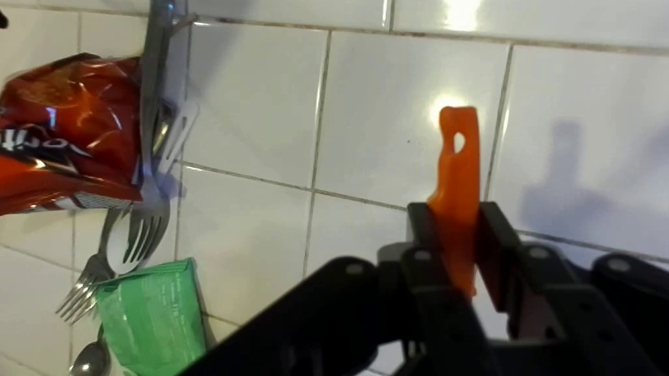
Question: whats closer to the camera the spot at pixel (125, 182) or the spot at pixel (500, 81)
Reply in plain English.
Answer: The spot at pixel (500, 81) is the nearer one.

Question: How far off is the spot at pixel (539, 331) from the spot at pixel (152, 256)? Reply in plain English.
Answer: Straight line: 349 millimeters.

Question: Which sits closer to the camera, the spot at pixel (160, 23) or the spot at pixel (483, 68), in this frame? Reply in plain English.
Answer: The spot at pixel (483, 68).

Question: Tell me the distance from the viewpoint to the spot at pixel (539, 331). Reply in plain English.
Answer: Its depth is about 105 millimeters.

